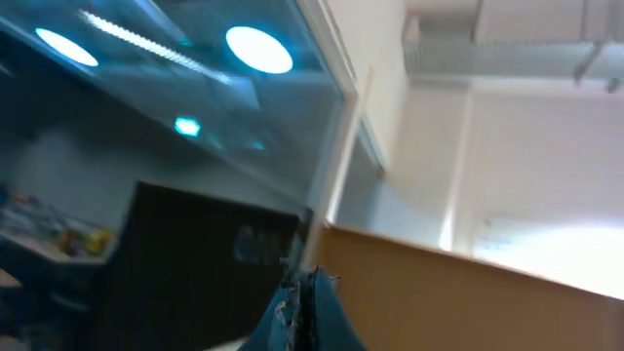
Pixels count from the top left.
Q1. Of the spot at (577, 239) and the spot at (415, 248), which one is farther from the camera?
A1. The spot at (577, 239).

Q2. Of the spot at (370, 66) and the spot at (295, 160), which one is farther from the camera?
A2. The spot at (295, 160).

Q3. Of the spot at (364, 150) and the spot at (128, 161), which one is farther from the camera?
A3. The spot at (128, 161).

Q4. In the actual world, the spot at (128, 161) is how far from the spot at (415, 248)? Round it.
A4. Approx. 2.1 m.

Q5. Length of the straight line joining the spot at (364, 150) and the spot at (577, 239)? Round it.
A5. Approx. 1.4 m.

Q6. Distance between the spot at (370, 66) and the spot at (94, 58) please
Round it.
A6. Approx. 1.8 m.

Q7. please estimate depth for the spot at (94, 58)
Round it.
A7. Approx. 2.0 m.

